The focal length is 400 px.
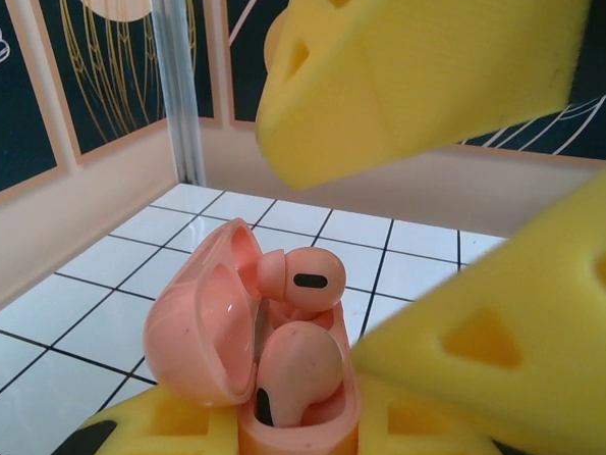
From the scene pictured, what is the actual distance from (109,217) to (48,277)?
15.0 centimetres

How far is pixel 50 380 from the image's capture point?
1.219 feet

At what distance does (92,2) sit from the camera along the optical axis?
1.774 ft

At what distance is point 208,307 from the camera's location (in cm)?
7.5

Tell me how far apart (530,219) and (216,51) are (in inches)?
23.40

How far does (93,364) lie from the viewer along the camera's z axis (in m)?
0.388

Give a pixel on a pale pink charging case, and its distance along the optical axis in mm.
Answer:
(295, 433), 71 mm

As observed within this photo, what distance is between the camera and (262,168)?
0.767 meters

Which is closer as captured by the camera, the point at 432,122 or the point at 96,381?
the point at 432,122

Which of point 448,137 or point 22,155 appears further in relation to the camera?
point 22,155

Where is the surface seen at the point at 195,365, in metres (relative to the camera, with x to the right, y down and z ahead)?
(-0.018, 0.023, 0.065)

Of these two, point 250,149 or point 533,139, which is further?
point 250,149

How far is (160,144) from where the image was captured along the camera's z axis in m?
0.734

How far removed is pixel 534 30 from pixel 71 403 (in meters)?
0.421

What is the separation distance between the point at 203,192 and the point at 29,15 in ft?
1.145

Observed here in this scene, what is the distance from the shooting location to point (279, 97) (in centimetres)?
6.2

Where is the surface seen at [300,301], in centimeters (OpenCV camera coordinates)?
(-0.1, 1.8, 9.7)

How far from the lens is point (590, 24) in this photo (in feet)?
0.226
